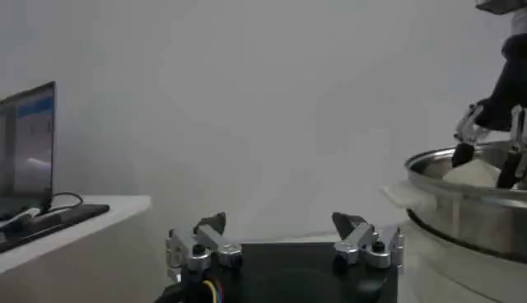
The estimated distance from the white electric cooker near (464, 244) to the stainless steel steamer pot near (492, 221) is 4.2 centimetres.
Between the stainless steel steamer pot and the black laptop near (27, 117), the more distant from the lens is the black laptop.
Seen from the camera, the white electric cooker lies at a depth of 30.0 centimetres.
